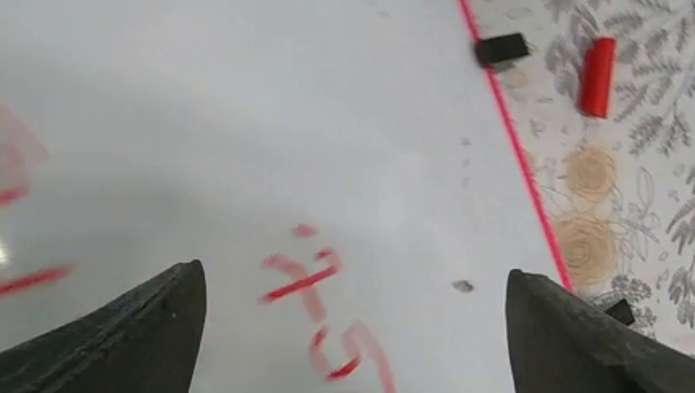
Is the cap at x=595, y=76 farther from the camera than the board at x=158, y=2, or is it the other way around?
cap

Is the point at x=297, y=49 farther from the camera than the point at x=497, y=282, or is it the other way around?
point at x=497, y=282

Is the point at x=582, y=23 farther from the camera than the point at x=561, y=369, or is it the other way around?
point at x=582, y=23

Is the point at x=120, y=21 farther from the camera than the point at x=678, y=78, or is it the other way around?
point at x=678, y=78

depth of the point at x=600, y=353
Use centimetres.
9.4

How far is the board at x=158, y=2 from the cap at x=595, y=76, in centimetres?
23.7

What's the as-the-crow-flies distance from the point at x=297, y=49 to the point at x=561, y=369, in centimetres?
18.0

